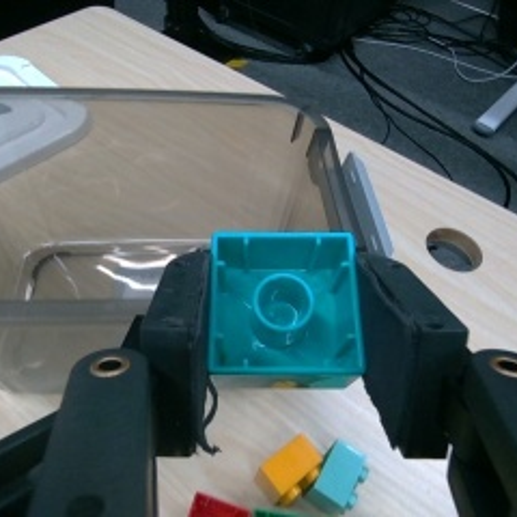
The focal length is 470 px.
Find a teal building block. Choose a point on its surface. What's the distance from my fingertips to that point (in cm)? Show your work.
Where the fingertips would meet: at (279, 285), depth ≈ 11.2 cm
Teal building block: at (330, 496), depth ≈ 24.9 cm
Ahead = object depth − fingertip depth = 24.9 − 11.2 = 13.7 cm
Right of the fingertips ≈ 3.8 cm
Down from the fingertips ≈ 12.1 cm
Total distance = √(ahead² + right² + down²) = √(13.7² + 3.8² + 12.1²) = 18.7 cm
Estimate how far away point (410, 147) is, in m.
1.539
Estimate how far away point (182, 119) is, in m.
0.307
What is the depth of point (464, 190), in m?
0.461
